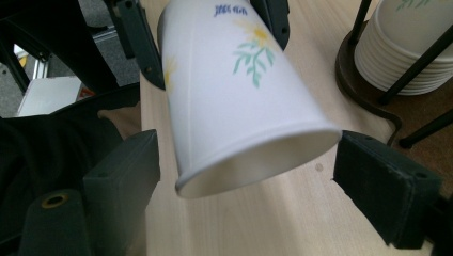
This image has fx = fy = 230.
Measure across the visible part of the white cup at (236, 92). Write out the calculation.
Real span ≈ 5.0 cm
Edge pixels: (169, 100), (304, 84)
Span in the image = sqrt((304 - 169)^2 + (100 - 84)^2) = 136 px
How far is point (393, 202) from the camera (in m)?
0.066
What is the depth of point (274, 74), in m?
0.078
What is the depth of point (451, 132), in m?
0.170
